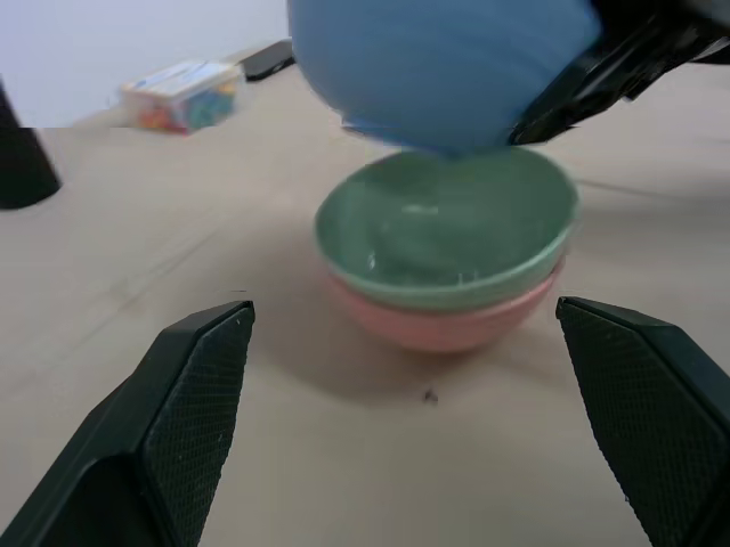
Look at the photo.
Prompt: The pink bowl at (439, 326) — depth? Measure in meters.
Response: 0.201 m

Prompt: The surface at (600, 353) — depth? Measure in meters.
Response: 0.084 m

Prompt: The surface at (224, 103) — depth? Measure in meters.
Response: 0.565 m

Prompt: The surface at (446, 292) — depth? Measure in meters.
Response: 0.185 m

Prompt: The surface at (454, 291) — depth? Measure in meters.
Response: 0.185 m

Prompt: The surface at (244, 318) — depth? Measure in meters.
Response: 0.094 m

